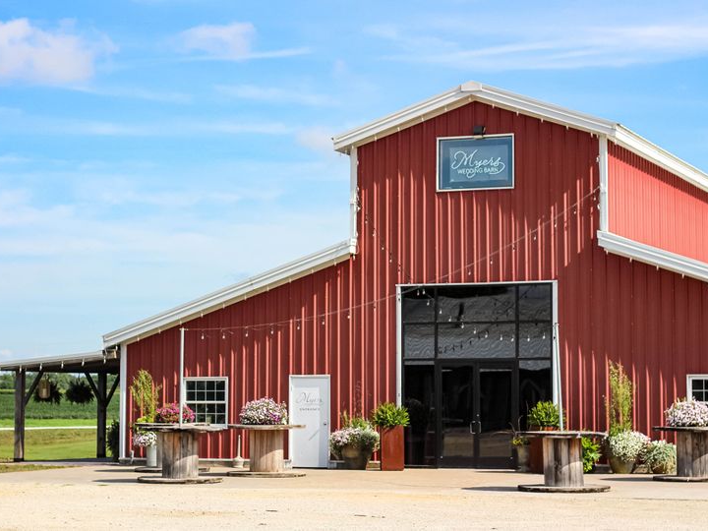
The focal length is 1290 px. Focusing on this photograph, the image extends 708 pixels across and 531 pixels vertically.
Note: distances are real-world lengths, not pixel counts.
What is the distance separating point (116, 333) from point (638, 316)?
11.7 meters

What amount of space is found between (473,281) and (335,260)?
3.10 meters

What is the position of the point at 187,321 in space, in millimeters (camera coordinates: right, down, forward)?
(-3753, 1251, 28983)

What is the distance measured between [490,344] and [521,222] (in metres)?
2.65

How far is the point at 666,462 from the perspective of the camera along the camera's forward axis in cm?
2470

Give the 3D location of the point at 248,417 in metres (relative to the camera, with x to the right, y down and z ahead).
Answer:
(-2.03, 2.92, 24.71)

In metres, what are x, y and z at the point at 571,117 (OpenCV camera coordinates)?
(4.50, -3.06, 26.51)

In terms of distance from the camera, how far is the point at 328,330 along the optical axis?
1105 inches

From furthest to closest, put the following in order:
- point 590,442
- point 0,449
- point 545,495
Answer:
point 0,449 > point 590,442 > point 545,495

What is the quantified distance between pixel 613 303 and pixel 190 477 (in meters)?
9.27

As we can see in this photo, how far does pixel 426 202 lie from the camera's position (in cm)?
2769

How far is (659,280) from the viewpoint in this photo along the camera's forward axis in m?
25.7

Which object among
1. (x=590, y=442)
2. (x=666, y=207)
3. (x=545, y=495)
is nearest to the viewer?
(x=545, y=495)

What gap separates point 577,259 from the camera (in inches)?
1042

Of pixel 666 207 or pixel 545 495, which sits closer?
pixel 545 495

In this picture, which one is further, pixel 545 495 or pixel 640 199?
pixel 640 199

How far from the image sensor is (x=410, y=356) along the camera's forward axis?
89.9ft

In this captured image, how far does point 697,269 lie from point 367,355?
719 cm

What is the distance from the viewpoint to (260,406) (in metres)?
24.9

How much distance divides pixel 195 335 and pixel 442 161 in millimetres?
6814

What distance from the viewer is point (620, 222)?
27171 millimetres

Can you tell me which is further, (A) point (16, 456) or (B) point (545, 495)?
(A) point (16, 456)

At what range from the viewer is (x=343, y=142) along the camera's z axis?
2824cm
